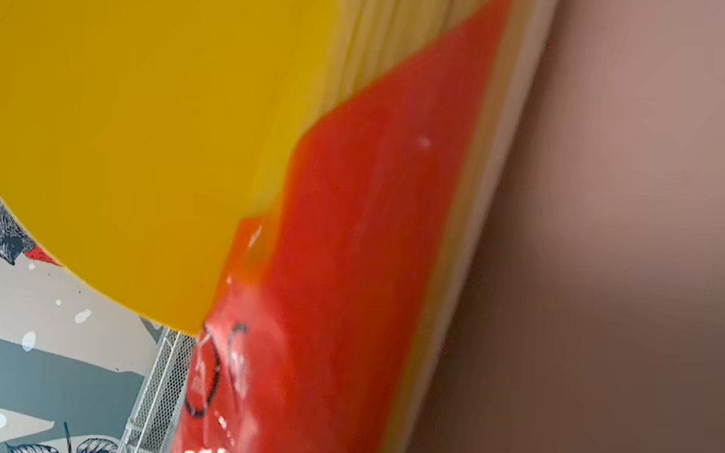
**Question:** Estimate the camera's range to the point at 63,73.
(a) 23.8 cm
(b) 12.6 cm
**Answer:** b

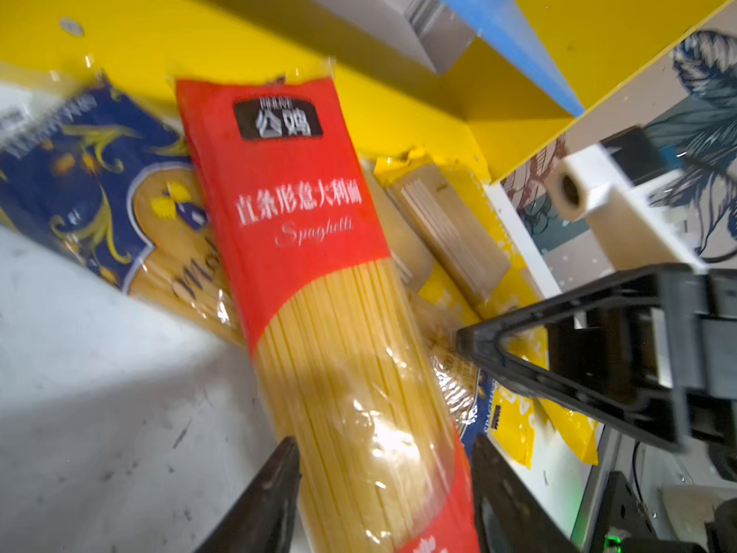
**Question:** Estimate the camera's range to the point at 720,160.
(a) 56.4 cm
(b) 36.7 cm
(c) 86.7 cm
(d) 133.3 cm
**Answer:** b

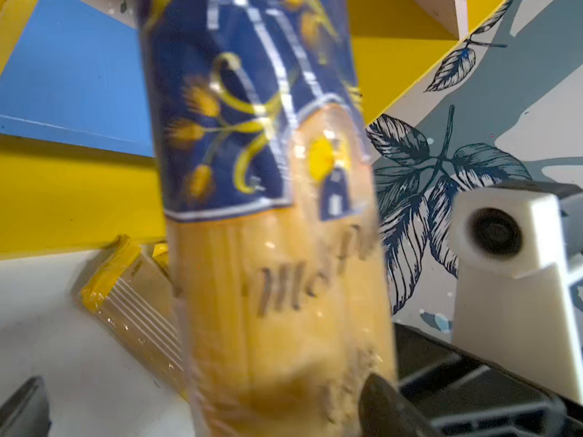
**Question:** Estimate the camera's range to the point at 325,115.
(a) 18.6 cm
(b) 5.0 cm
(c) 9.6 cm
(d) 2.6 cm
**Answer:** c

